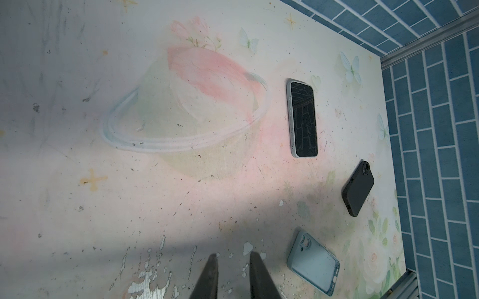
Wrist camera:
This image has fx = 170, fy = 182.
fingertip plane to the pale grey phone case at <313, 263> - 16.2 centimetres
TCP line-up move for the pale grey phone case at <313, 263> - Right: 17.1 centimetres / down: 24.2 centimetres
